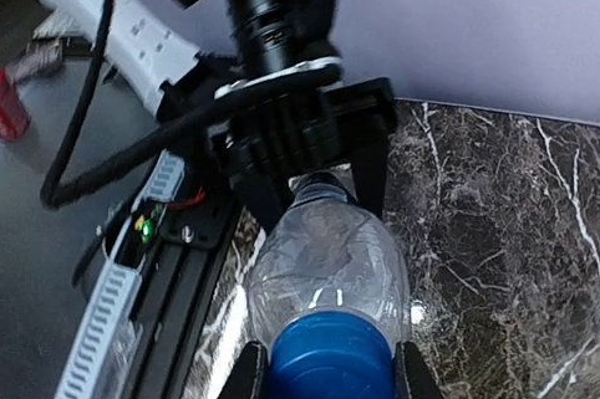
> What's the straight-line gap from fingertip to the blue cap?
approximately 0.017 m
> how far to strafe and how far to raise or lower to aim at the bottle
0.000 m left, 0.007 m up
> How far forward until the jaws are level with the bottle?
approximately 0.016 m
